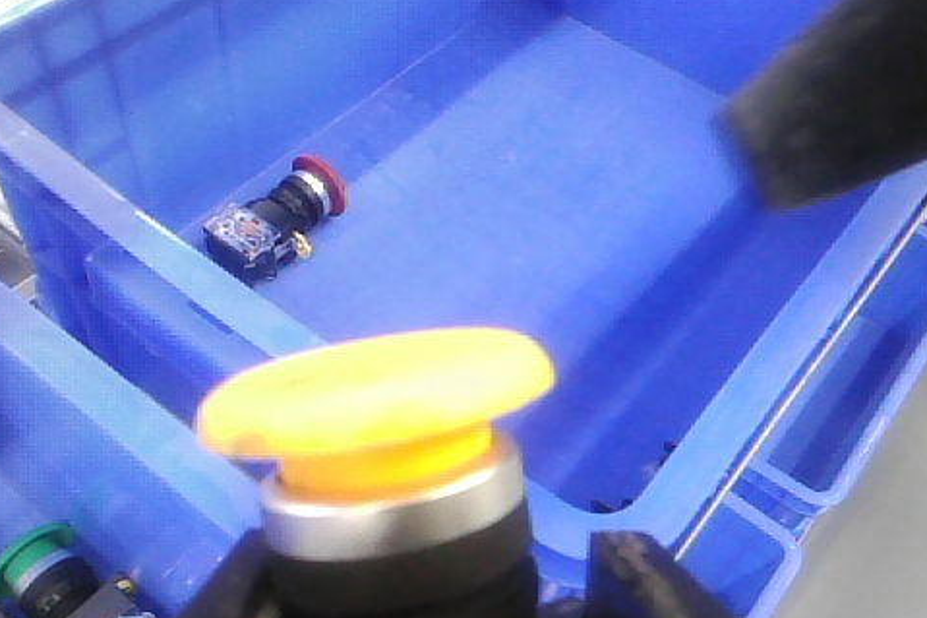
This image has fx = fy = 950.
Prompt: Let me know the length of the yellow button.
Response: 33 millimeters

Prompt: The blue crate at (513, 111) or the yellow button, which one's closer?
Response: The yellow button

